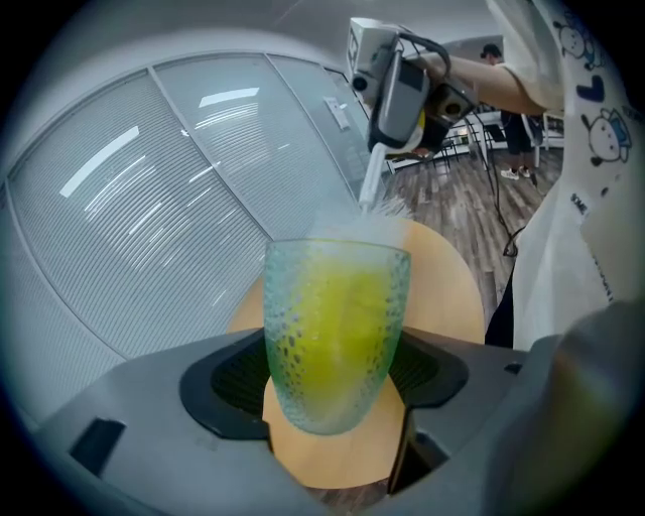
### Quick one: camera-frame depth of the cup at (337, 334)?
I'd estimate 2.5 in.

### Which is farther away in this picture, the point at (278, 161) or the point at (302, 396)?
The point at (278, 161), it's more distant.

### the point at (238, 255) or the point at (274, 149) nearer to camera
Looks like the point at (238, 255).

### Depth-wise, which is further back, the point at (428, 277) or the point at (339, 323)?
The point at (428, 277) is the farther one.

